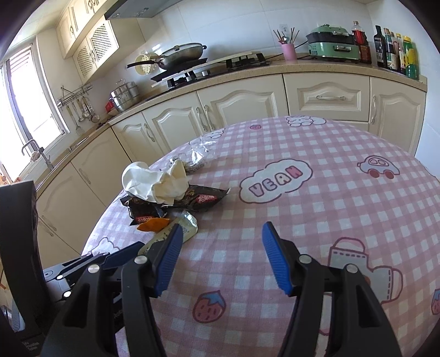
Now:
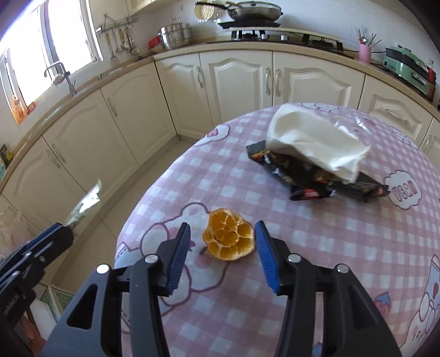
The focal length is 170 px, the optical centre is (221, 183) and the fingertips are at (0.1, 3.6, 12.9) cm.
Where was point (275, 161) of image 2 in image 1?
[137, 203]
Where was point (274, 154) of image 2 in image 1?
[136, 198]
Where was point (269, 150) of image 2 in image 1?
[131, 197]
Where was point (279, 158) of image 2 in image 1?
[139, 201]
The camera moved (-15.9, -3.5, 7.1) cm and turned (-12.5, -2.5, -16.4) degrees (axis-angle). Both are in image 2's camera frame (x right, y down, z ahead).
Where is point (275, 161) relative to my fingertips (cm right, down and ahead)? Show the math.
Match in image 1: (137, 203)
Lens distortion: too large to triangulate
Depth ≈ 14.6 cm
Right of the camera ≈ 4.8 cm
Down from the camera ≈ -2.1 cm
From the fingertips = (right, down, depth) − fingertips = (4.8, -2.1, 14.6) − (0.1, 3.6, 12.9) = (4.7, -5.7, 1.7) cm
Is that point where the fingertips would close? no
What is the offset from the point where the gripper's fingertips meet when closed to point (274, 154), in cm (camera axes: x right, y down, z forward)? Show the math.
Match in image 1: (136, 198)
Lens distortion: too large to triangulate
Depth ≈ 15.2 cm
Right of the camera ≈ 5.0 cm
Down from the camera ≈ -2.7 cm
From the fingertips = (right, down, depth) − fingertips = (5.0, -2.7, 15.2) − (0.1, 3.6, 12.9) = (4.9, -6.3, 2.3) cm
Is that point where the fingertips would close? no
